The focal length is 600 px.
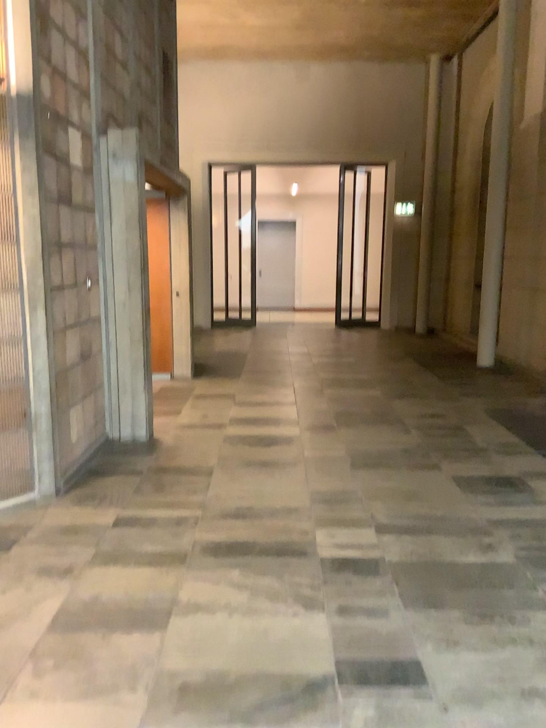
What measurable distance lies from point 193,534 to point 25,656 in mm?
1055

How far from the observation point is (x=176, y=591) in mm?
2514

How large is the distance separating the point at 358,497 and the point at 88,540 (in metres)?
1.51

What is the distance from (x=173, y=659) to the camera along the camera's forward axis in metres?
2.08

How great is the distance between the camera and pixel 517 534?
3.05 meters

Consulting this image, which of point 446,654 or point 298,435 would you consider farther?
point 298,435

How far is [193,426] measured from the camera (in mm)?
4969

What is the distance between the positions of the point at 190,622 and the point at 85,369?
7.16ft

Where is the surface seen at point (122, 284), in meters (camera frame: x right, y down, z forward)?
(-1.10, -0.53, 4.46)

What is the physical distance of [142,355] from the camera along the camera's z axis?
4547 millimetres

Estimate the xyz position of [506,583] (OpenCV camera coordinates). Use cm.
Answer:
(100, 97, 259)

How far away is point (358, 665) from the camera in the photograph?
2061 mm

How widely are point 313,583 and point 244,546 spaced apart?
0.45 meters

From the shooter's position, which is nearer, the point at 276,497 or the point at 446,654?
the point at 446,654

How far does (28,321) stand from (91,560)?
1.32m

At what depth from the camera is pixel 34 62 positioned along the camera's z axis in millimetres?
3168

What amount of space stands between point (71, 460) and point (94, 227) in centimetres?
161

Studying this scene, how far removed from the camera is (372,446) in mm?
4453

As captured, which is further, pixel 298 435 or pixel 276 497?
pixel 298 435

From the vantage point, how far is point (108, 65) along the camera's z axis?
4457 millimetres

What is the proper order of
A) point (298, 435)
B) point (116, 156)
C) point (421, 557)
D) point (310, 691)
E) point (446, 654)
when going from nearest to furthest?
point (310, 691) → point (446, 654) → point (421, 557) → point (116, 156) → point (298, 435)

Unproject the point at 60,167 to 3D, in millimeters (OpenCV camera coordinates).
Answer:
(-1246, -1105, 3551)

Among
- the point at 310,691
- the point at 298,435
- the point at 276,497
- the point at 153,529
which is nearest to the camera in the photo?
the point at 310,691
